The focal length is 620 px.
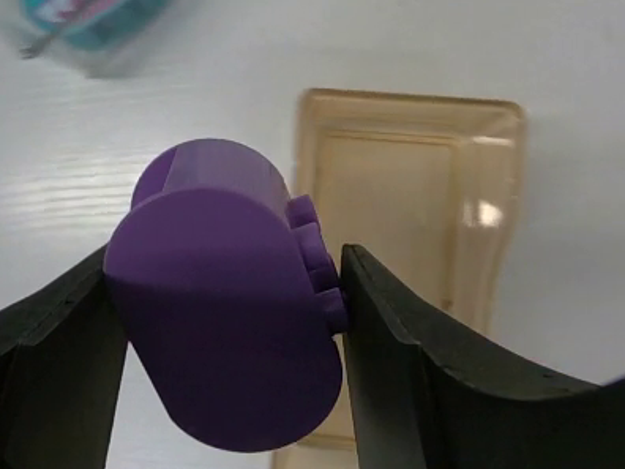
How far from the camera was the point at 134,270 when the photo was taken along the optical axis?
119mm

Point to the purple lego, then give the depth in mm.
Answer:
(224, 340), 125 mm

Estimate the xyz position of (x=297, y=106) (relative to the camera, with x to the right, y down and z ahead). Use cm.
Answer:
(-0.7, -6.0, 28.6)

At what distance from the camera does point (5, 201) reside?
290 millimetres

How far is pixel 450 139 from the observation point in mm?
285

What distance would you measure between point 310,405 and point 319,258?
1.24 inches

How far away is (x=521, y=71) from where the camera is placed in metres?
0.284

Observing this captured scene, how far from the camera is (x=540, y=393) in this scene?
2.61 inches

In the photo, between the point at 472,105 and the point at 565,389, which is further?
the point at 472,105

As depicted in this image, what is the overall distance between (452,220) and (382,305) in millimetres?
188

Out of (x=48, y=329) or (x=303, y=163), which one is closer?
(x=48, y=329)

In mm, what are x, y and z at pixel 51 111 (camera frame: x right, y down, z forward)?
(-127, -60, 287)

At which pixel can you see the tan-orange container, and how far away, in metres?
(422, 183), 0.285 metres

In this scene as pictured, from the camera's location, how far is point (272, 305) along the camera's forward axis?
122 millimetres

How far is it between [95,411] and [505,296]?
0.216 meters

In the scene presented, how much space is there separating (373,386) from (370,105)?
146mm

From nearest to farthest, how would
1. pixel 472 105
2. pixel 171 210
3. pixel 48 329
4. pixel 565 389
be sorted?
pixel 565 389
pixel 48 329
pixel 171 210
pixel 472 105

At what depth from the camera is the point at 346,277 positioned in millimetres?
139

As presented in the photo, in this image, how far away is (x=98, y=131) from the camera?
0.944 ft
